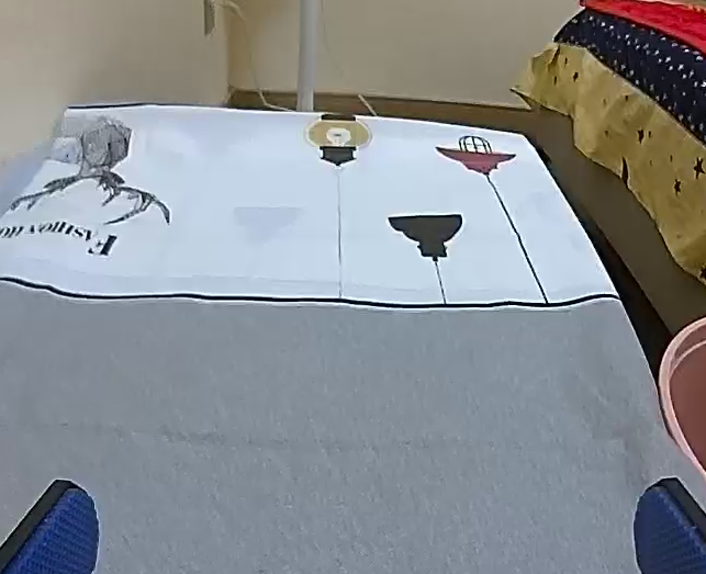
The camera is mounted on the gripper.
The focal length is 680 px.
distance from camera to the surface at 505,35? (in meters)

1.642m

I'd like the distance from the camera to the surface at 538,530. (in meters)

0.272m

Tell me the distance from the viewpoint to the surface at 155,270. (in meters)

0.444m

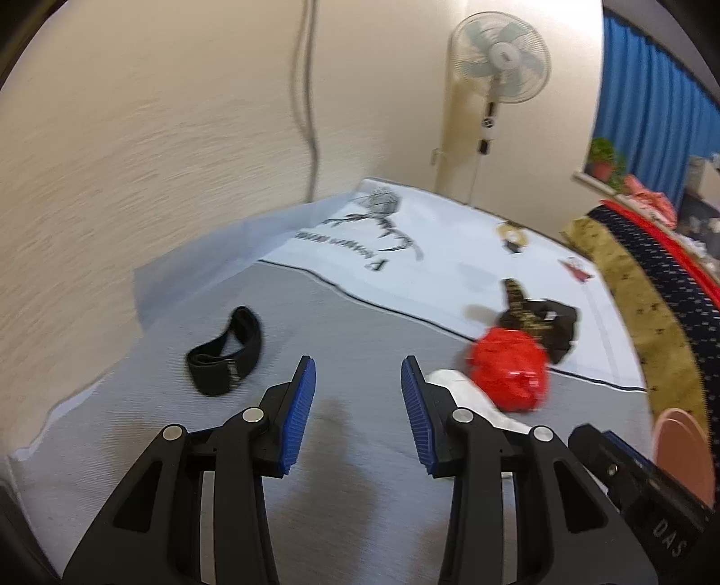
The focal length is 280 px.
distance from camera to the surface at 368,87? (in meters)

0.369m

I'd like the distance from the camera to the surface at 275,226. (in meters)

0.306m

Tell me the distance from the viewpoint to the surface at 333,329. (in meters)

0.223m

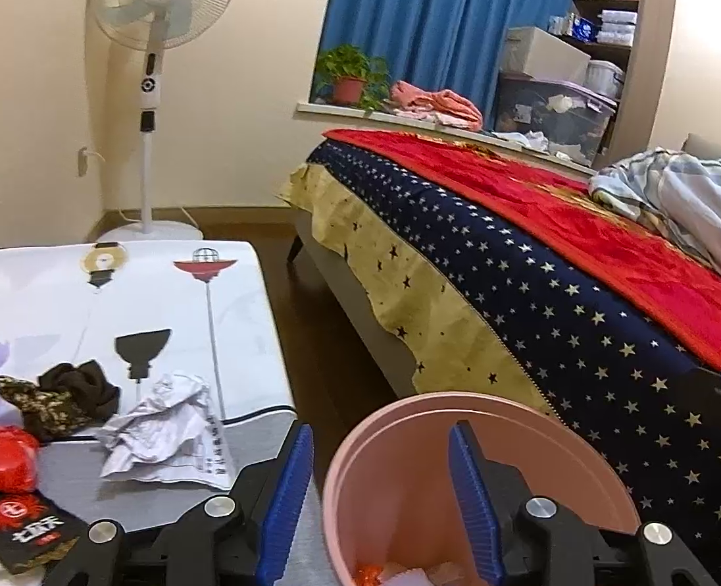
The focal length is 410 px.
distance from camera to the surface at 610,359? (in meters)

0.285m

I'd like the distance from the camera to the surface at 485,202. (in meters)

0.482m

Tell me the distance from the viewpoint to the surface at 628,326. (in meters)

0.277m

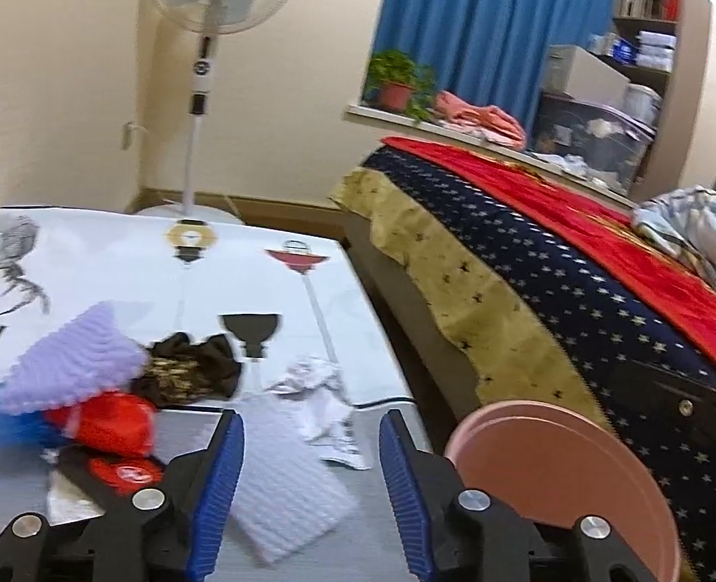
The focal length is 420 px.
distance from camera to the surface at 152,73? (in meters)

1.206m

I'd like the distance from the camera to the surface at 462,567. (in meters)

0.063m

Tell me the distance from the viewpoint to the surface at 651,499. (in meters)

0.295m

